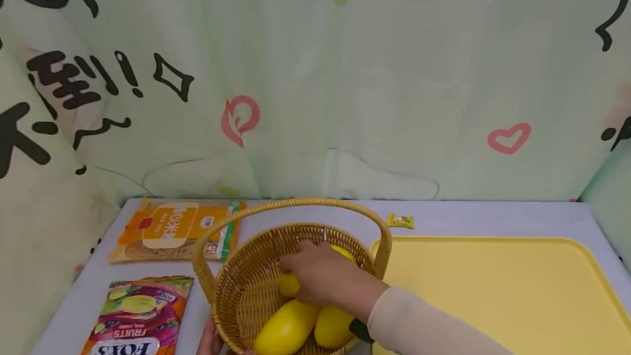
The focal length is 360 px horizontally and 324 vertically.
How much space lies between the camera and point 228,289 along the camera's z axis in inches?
23.68

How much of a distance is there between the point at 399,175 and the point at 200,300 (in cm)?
44.5

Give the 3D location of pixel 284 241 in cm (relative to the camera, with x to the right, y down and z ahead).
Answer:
(-5.5, 12.8, 66.4)

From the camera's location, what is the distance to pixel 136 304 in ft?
1.976

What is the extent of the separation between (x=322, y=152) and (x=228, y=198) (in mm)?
233

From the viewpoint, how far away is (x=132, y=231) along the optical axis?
714mm

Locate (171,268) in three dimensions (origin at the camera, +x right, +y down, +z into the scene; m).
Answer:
(-0.254, 0.181, 0.682)

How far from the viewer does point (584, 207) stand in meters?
0.729

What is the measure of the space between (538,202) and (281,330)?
64.4cm

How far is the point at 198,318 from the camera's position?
611 mm

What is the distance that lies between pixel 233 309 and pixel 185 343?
0.083 meters

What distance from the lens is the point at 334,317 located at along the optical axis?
0.530 metres

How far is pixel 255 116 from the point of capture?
2.238ft

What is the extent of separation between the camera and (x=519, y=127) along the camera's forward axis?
2.079 feet

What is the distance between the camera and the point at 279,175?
741 millimetres

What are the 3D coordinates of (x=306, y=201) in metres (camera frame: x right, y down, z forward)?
(-0.009, 0.030, 0.411)

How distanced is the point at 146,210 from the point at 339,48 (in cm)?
50.4

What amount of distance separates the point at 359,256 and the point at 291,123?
0.288m
